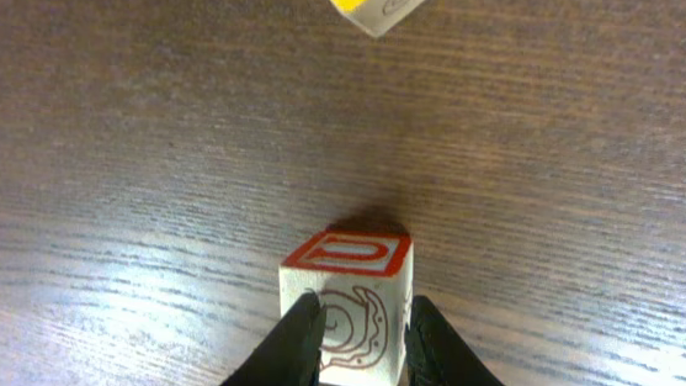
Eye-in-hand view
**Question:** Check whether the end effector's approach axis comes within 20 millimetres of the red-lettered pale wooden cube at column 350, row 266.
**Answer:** yes

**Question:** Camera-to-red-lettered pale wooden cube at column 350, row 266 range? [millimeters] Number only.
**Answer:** 98

